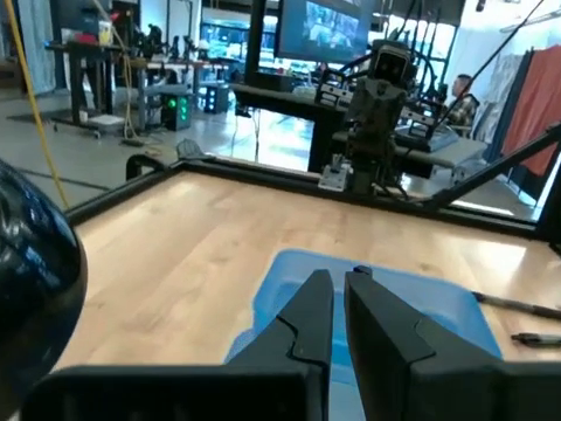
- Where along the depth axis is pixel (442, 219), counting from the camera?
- 28.2 in.
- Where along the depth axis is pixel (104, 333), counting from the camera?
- 13.2 in.
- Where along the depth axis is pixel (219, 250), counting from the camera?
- 19.9 in.
